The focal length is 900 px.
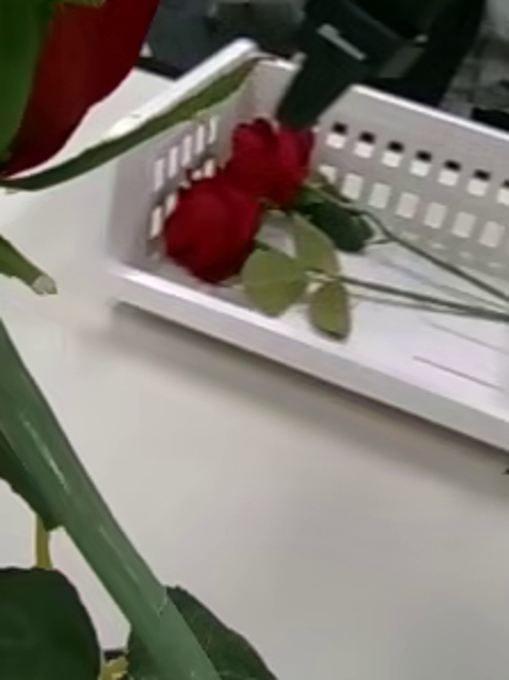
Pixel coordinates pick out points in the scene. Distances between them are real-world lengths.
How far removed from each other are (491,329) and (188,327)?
0.231m

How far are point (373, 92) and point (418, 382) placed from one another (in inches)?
11.75

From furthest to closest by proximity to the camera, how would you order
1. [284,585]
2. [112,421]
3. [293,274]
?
[293,274] > [112,421] > [284,585]

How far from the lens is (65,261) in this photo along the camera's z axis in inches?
25.75

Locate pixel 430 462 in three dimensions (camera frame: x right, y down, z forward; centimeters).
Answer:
(10.9, 7.6, 56.1)

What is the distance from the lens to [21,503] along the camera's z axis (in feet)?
1.547

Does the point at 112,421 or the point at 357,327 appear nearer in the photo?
the point at 112,421

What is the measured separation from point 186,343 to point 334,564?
19.3cm

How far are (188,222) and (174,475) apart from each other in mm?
199

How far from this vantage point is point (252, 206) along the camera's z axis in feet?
2.104

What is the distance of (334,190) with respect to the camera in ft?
2.455

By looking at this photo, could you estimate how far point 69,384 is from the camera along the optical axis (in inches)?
21.69

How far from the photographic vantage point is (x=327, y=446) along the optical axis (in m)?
0.554

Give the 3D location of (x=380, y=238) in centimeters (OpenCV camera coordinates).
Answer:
(10.5, -8.6, 75.4)

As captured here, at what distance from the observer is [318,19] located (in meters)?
0.444

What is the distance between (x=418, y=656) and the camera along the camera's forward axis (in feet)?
1.465

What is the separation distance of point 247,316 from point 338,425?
0.297ft

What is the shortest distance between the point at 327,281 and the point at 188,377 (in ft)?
0.432

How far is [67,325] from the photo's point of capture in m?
0.597

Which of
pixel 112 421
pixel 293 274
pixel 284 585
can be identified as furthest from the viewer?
pixel 293 274

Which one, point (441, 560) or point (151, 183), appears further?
point (151, 183)

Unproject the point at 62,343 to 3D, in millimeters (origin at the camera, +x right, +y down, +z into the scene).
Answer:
(-124, 2, 581)

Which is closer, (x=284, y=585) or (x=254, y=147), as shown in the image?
(x=284, y=585)
